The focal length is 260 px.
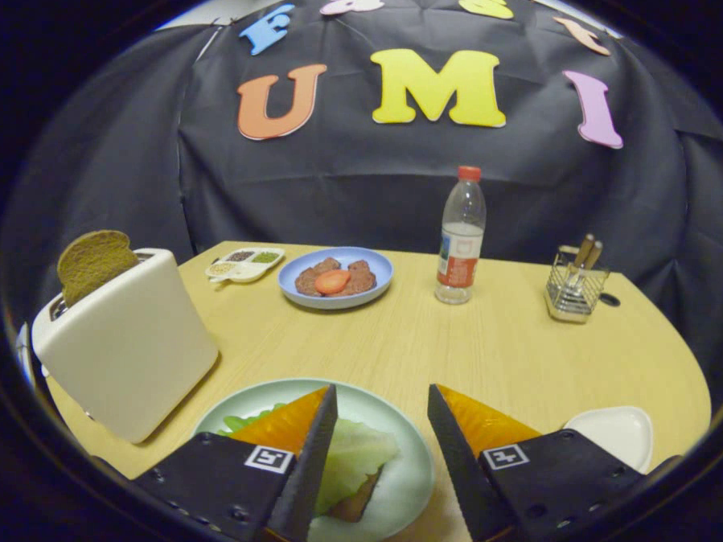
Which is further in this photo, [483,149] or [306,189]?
[306,189]

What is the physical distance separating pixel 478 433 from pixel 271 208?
32.71 inches

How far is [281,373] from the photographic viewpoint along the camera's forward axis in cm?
27.3

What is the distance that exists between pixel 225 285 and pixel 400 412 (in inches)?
18.26

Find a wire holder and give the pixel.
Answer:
(573, 292)

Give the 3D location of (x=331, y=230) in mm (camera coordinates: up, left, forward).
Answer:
(139, 90, 766)

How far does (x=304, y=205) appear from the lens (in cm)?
74.9

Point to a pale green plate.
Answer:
[408, 473]

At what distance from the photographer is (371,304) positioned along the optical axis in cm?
41.7

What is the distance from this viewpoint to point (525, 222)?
23.89 inches

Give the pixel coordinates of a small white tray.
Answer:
(614, 433)

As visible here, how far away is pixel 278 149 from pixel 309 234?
1.075 ft

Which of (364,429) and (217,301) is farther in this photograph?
(217,301)

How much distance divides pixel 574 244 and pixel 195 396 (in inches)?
37.55

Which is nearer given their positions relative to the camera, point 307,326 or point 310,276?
point 307,326

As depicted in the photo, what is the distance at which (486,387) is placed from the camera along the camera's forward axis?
228mm

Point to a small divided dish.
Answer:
(245, 264)

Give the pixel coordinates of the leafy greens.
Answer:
(352, 457)

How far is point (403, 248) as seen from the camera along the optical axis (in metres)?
0.740

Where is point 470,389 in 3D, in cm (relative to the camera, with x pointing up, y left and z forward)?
(-14.5, -11.3, 23.0)

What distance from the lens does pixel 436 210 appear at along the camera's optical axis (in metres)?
0.667

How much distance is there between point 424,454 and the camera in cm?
14.2

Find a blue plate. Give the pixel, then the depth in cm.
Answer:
(336,300), 37.5 cm
